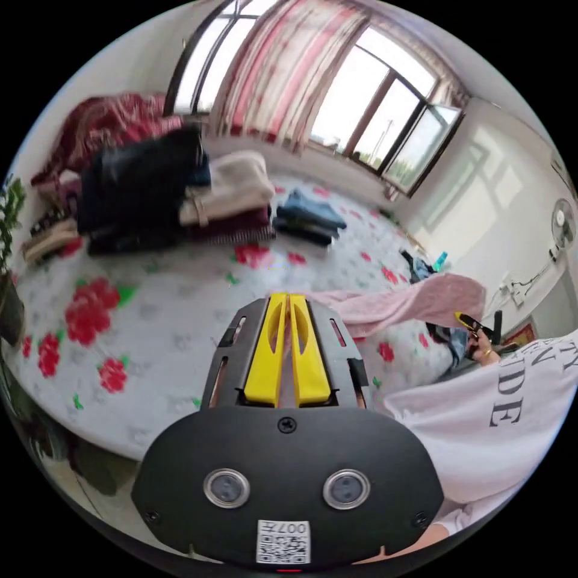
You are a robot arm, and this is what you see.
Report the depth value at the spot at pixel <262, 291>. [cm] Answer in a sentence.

It's roughly 47.0 centimeters from the lens.

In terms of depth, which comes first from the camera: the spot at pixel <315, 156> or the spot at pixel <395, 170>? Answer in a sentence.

Pretty sure it's the spot at pixel <315, 156>.

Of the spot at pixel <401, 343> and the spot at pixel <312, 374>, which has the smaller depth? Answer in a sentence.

It looks like the spot at pixel <312, 374> is nearer.

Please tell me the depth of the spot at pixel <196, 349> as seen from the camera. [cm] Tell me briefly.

Approximately 31.2 centimeters.

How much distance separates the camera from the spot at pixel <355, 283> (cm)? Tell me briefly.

Somewhere near 65.9 centimeters.

